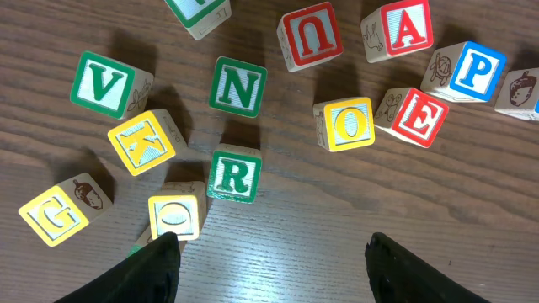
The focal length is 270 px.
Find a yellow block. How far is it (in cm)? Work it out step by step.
Position in the image: (349, 113)
Edge pixels: (346, 99), (353, 148)
Size in the image = √((353 − 346)² + (148 − 99)²) = 49 px
Physical size ≈ 3.0 cm
Depth = focal length × physical size / size in the image = 270 × 3.0 / 49 = 16.5 cm
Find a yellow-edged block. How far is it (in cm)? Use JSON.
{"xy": [177, 204], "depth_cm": 16.8}
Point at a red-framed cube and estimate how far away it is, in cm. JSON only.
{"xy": [397, 34], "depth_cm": 16.1}
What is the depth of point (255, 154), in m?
0.177
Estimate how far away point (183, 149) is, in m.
0.178
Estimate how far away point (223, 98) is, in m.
0.159
